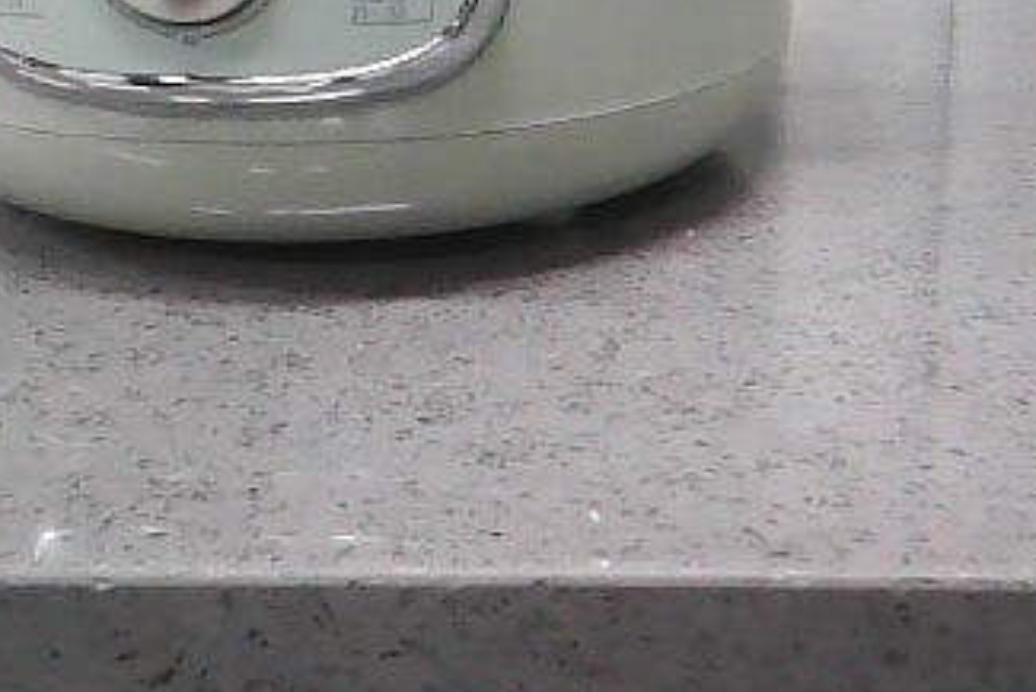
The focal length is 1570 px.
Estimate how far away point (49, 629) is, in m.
0.26
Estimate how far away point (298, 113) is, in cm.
33.0
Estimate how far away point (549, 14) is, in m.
0.34
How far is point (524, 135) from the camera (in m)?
0.34
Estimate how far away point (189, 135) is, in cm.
33.0
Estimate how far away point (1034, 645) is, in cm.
25.5
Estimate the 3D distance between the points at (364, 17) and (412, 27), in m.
0.01
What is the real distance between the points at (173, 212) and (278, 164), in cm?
2.9
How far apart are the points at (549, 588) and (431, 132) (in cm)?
12.1
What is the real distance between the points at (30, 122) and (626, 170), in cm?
13.3
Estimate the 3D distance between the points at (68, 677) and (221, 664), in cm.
2.6
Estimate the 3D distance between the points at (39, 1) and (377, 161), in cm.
7.5
